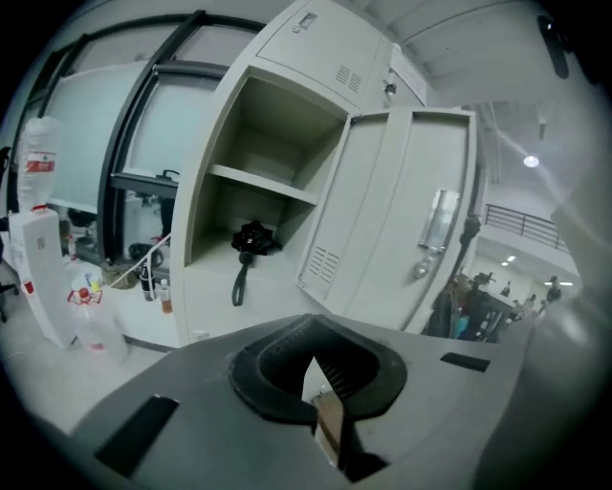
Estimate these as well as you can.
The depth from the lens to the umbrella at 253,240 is 401 mm.
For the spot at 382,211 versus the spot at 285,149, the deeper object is the spot at 285,149.
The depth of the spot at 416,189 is 190 mm.
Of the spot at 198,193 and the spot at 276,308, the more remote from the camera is the spot at 276,308.
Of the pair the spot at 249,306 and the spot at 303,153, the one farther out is the spot at 303,153.
